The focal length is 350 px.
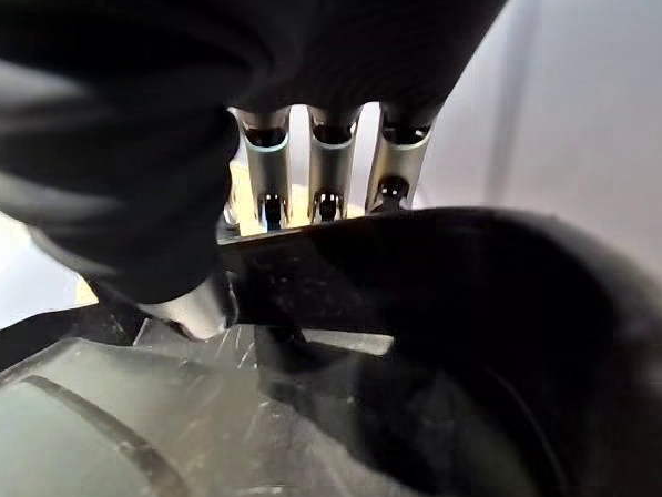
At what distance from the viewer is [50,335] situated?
197 mm

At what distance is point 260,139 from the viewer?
0.122 metres

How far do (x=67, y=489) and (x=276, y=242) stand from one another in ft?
0.370

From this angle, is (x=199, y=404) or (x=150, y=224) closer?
(x=150, y=224)

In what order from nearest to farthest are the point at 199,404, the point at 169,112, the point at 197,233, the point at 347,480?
the point at 169,112, the point at 197,233, the point at 347,480, the point at 199,404

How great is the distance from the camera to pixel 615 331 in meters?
0.106

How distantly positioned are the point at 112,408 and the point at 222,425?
49mm

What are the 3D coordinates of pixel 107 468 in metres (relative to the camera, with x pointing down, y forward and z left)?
(0.076, 0.112, 0.077)

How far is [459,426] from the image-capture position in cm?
10.8

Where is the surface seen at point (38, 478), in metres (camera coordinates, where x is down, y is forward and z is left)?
(0.085, 0.118, 0.109)

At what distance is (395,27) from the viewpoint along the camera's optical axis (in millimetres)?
67

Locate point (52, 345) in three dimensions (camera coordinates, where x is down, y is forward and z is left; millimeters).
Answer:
(57, 193, 163)

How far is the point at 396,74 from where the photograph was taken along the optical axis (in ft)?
0.258

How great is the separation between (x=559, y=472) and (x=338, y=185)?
11.3cm

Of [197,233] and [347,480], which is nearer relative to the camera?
[197,233]

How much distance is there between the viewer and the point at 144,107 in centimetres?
4.6

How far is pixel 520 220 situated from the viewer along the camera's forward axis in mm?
111

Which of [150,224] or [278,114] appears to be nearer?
[150,224]

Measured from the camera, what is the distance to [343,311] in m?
0.129

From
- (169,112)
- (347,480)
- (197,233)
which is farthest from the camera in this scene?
(347,480)

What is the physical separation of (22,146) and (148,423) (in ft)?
0.380

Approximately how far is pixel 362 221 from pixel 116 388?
0.127 meters

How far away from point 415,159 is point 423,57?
0.051 meters
